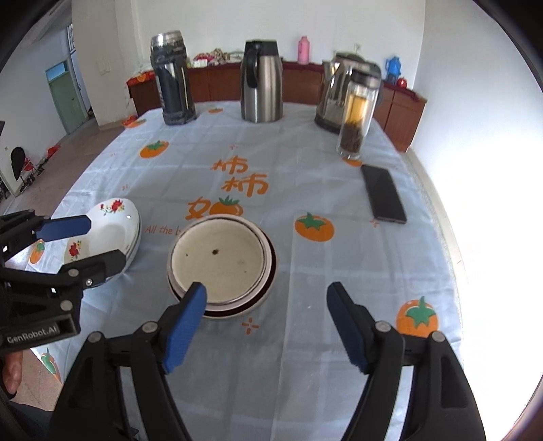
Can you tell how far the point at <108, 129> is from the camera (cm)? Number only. 276.3
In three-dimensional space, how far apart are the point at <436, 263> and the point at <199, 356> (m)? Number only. 0.410
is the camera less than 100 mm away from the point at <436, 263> no
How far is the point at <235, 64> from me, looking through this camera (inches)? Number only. 65.5
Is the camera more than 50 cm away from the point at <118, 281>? no
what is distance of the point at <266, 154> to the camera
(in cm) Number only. 44.7
